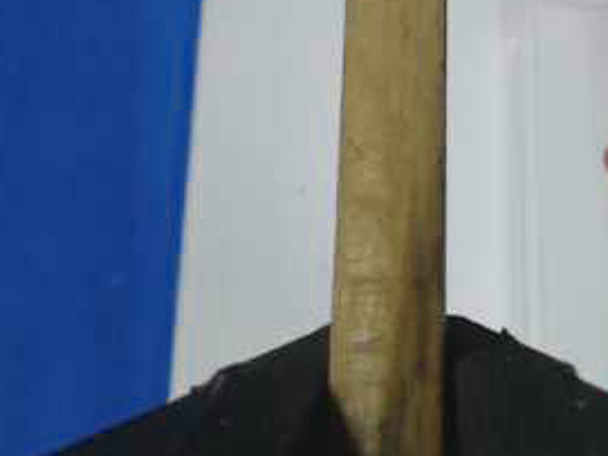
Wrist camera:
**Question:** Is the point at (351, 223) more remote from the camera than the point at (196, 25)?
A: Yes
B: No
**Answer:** B: No

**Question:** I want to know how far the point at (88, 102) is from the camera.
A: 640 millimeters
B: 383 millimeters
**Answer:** B: 383 millimeters

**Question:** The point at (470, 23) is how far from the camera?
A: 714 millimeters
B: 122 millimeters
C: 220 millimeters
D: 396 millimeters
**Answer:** D: 396 millimeters

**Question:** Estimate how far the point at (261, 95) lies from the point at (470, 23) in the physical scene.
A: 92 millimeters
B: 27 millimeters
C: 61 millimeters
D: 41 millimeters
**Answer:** C: 61 millimeters

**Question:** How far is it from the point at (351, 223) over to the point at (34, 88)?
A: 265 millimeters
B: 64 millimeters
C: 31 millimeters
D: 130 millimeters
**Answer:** A: 265 millimeters

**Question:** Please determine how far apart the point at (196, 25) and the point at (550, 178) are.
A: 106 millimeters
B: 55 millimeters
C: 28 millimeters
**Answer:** A: 106 millimeters

